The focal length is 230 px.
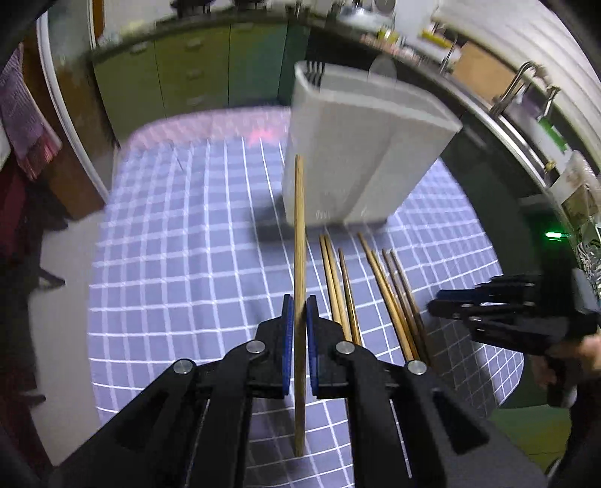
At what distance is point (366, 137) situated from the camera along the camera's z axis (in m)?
0.152

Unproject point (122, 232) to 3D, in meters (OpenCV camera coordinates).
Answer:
(-0.209, -0.016, 0.217)

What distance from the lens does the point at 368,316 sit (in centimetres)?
22.0

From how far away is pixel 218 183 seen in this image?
0.269 m

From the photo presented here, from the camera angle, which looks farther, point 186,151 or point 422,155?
point 186,151

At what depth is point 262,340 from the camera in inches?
3.38

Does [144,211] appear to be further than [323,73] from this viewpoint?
Yes

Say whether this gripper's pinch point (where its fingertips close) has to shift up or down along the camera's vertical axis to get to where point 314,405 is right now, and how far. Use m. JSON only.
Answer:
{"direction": "down", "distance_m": 0.108}

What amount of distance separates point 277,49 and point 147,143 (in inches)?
58.66

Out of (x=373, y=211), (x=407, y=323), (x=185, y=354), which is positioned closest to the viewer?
(x=185, y=354)

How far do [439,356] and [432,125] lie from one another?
0.236 meters

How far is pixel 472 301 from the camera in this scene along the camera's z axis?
0.536 feet

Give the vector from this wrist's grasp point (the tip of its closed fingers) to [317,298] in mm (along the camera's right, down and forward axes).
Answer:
(19, 16, 91)

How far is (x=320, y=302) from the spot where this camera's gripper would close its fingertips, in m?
0.094

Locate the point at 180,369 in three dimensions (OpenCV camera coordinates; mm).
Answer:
(-39, 41, 62)

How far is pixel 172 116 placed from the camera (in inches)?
50.07

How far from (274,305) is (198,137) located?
28.0 cm

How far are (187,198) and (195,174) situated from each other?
0.041 meters

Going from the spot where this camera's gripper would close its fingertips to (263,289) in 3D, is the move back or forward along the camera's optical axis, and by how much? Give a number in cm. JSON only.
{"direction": "forward", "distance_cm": 8.7}

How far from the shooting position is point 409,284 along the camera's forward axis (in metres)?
0.244

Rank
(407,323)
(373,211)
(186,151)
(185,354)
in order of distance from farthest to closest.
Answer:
(186,151), (373,211), (407,323), (185,354)

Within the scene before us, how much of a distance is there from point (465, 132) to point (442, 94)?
163 mm

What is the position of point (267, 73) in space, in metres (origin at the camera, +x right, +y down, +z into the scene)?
(-0.223, -1.267, 1.335)

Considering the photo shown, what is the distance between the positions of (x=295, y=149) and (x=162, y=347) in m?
0.209

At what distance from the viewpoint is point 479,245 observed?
300mm

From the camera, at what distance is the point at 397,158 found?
6.96 inches

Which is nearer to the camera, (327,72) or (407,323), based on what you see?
(327,72)
